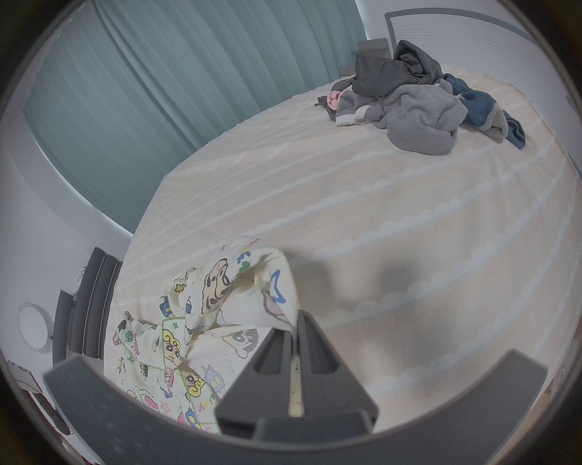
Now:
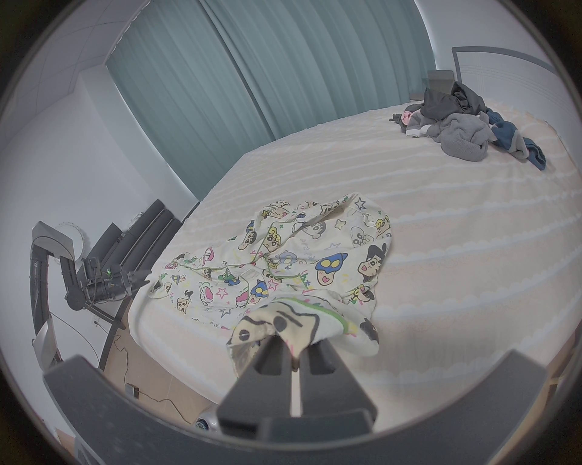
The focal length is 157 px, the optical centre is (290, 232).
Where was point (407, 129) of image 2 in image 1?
[337, 115]
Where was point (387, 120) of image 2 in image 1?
[313, 105]
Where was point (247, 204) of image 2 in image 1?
[154, 272]
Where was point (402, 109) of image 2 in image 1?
[329, 89]
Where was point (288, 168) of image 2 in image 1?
[193, 203]
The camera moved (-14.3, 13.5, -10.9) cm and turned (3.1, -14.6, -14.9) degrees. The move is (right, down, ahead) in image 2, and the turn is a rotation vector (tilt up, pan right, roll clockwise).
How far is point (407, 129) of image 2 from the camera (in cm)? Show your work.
Match in image 1: (337, 115)
Lens distortion: too large to triangulate
Depth ≈ 42.3 cm
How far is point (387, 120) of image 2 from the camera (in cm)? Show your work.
Match in image 1: (313, 105)
Lens distortion: too large to triangulate
Depth ≈ 61.5 cm
